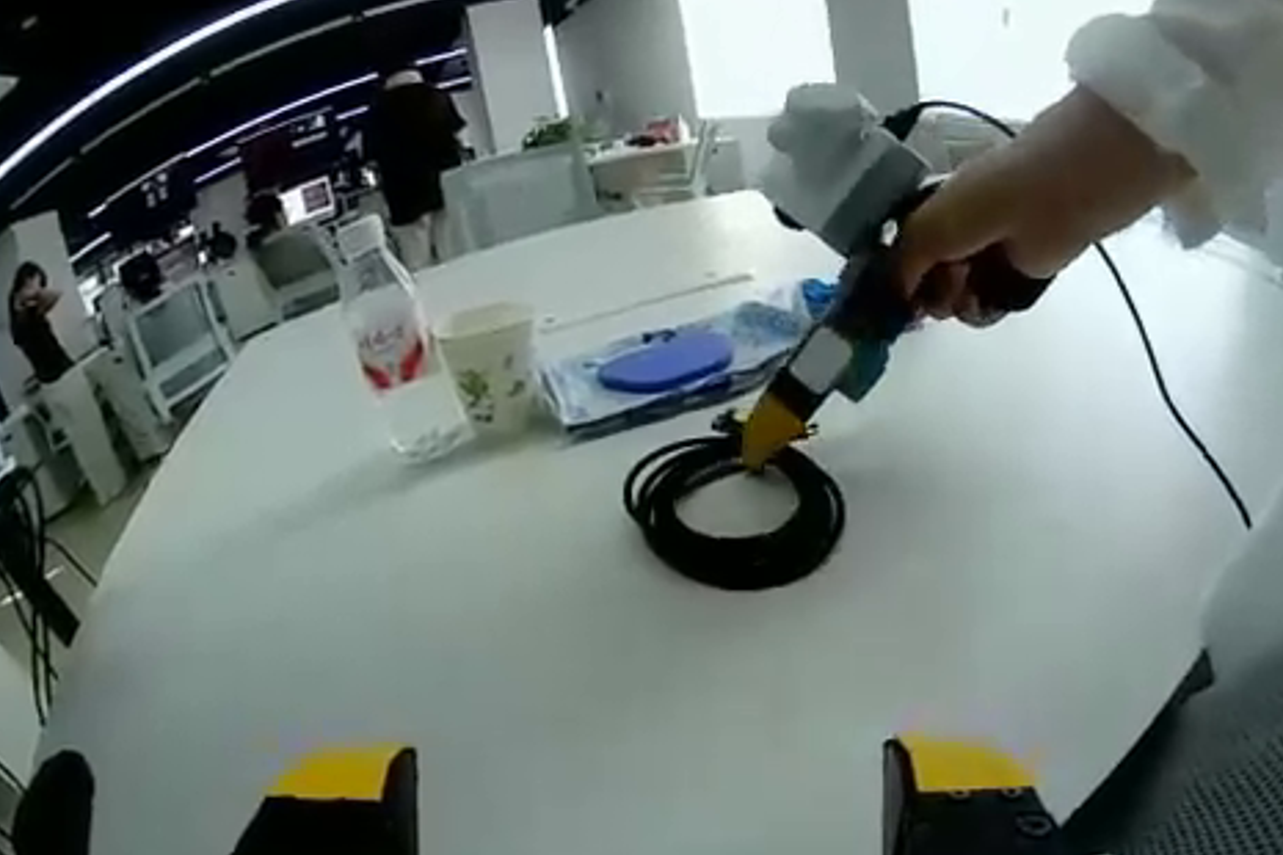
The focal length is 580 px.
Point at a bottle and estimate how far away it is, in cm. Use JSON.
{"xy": [384, 318], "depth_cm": 33.6}
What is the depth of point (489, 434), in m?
0.408
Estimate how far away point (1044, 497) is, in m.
0.271
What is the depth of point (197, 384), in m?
2.192
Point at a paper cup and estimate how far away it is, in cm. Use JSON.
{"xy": [486, 340], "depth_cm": 36.0}
